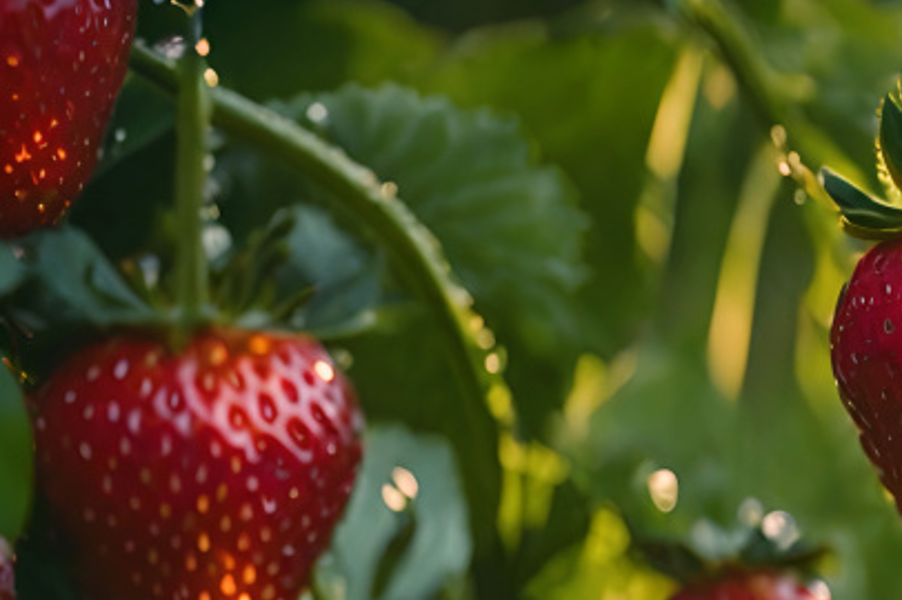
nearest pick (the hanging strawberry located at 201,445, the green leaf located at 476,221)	the hanging strawberry
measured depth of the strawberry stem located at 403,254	27.2 cm
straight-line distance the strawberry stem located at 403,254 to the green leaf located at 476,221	4.1 cm
